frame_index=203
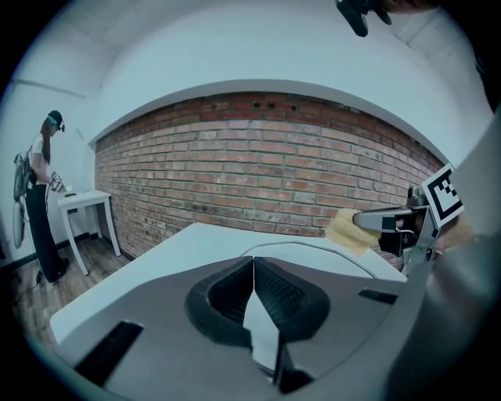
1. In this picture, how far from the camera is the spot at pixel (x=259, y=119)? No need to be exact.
about 533 millimetres
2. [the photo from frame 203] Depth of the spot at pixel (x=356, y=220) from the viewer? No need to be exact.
about 171 millimetres
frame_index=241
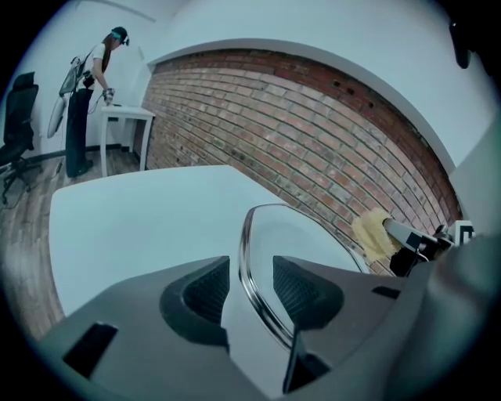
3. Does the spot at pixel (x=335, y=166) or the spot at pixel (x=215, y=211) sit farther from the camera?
the spot at pixel (x=335, y=166)
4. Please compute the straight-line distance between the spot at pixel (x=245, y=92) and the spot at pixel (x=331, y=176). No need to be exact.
about 647 millimetres
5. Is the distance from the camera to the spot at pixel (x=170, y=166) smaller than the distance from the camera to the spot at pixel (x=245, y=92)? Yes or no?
no
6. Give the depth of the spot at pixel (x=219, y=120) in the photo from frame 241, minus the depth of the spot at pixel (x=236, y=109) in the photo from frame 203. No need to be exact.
104 millimetres
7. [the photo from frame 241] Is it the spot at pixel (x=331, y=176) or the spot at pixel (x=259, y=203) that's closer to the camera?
the spot at pixel (x=259, y=203)
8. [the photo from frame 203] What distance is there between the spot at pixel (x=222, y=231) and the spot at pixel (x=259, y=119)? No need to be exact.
about 568 millimetres
